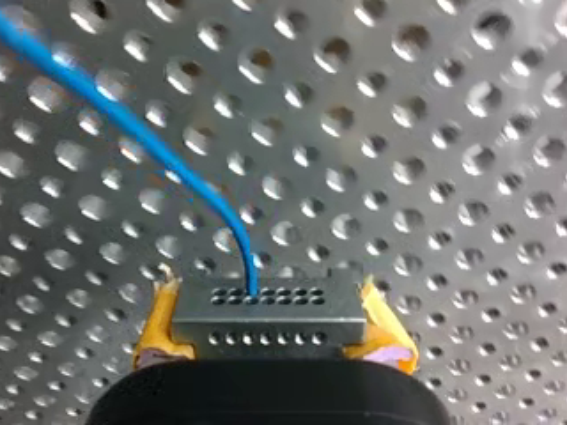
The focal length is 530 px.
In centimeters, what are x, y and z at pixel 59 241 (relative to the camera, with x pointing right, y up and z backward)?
(-7.7, -1.0, -18.1)

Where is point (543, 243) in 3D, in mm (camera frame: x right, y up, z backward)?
(86, -10, -183)

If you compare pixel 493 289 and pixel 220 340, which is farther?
pixel 493 289

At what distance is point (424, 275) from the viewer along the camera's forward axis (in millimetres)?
191

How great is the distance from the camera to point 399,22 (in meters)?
0.14

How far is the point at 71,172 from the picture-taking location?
6.49 inches

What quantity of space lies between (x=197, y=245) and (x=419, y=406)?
11.7 centimetres

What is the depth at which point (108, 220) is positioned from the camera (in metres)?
0.18

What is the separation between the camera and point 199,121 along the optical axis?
0.508 ft

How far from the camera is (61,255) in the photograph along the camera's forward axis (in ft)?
0.61

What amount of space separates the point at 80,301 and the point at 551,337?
0.18m

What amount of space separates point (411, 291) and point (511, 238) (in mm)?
38

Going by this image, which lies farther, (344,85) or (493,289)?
(493,289)

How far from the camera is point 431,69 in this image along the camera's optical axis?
5.79 inches

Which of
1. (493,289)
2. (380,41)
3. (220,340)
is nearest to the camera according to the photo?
(220,340)

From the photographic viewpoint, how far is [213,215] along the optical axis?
175 mm
